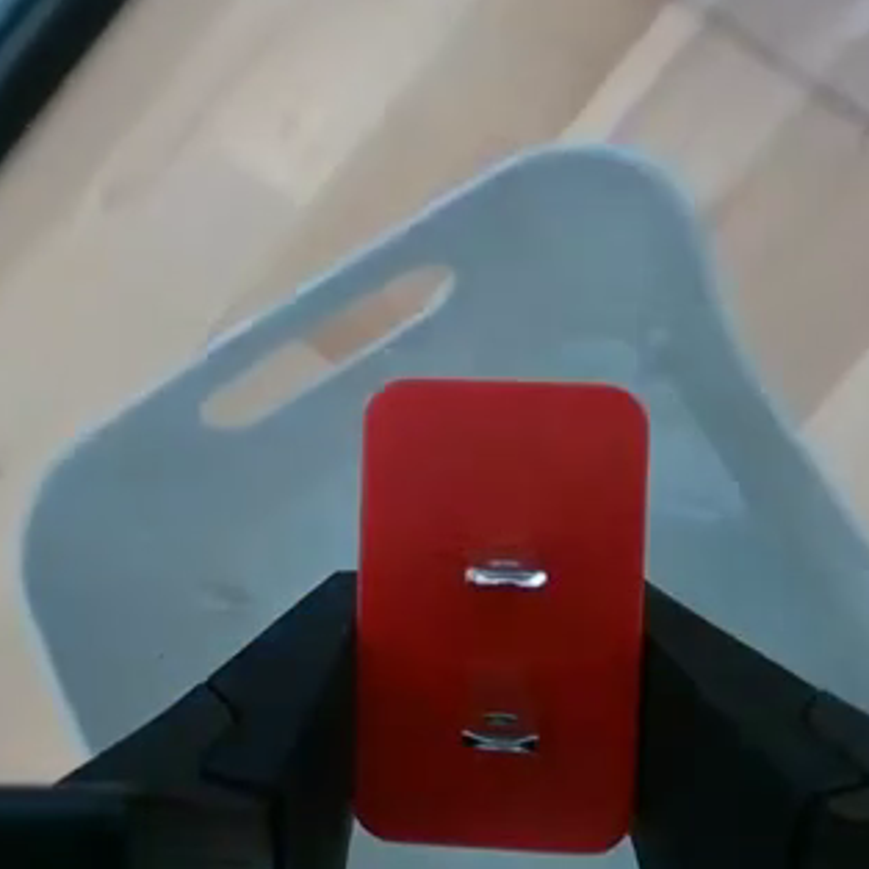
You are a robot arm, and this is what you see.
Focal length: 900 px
Guess how far the red block is from the lens. Reply in plain English.
Close to 86 millimeters.
For my lab report, what is the width of the red block? Reply in plain English.
Best guess: 28 millimeters.
how far between the pale tray at [164, 529] and the red block at [502, 610]
Reply in plain English.
Looks like 173 millimeters.
Sanity check: how long is the red block really? Reply in plain English.
That's around 45 millimeters.
